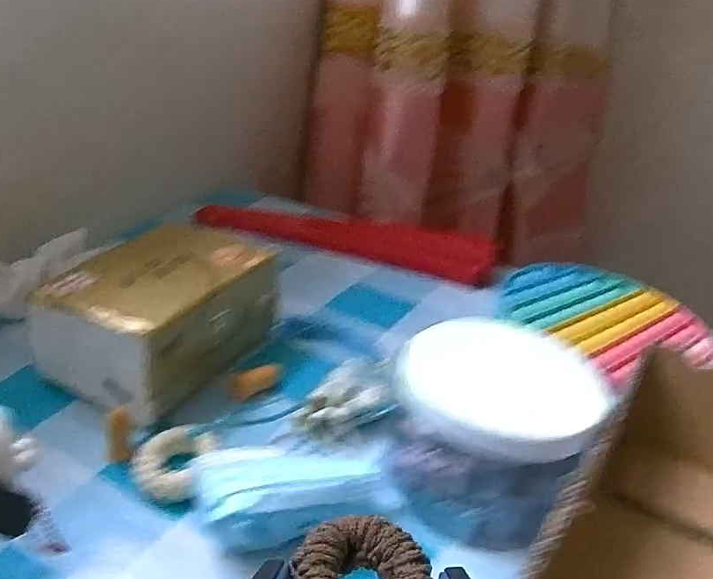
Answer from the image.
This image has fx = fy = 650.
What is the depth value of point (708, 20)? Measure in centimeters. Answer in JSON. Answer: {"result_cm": 98.2}
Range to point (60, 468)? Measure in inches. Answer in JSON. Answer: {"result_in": 11.9}
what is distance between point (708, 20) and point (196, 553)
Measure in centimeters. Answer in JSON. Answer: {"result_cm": 117.3}
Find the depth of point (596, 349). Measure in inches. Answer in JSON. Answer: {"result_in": 18.4}
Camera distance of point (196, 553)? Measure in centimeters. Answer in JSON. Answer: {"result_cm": 26.5}
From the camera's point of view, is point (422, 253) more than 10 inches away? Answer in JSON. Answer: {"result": true}
